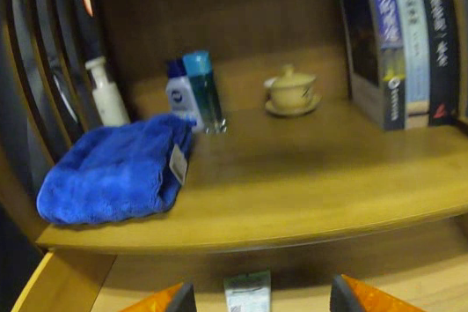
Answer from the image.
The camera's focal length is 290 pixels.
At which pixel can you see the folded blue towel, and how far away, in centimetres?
(116, 174), 27.3 cm

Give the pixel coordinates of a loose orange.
Not in this picture

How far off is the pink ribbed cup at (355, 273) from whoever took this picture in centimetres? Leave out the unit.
Not in frame

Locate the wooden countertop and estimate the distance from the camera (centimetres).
(324, 185), 27.9 cm

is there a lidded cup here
Yes

